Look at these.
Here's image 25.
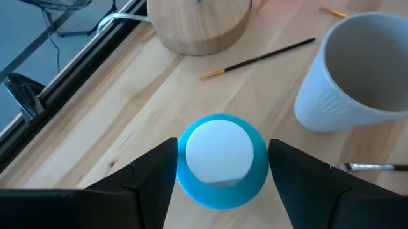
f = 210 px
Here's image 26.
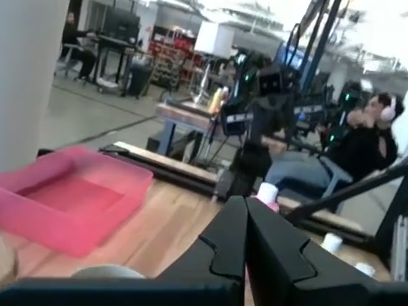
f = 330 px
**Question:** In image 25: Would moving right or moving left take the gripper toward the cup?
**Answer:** right

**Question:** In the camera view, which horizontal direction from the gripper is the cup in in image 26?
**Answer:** left

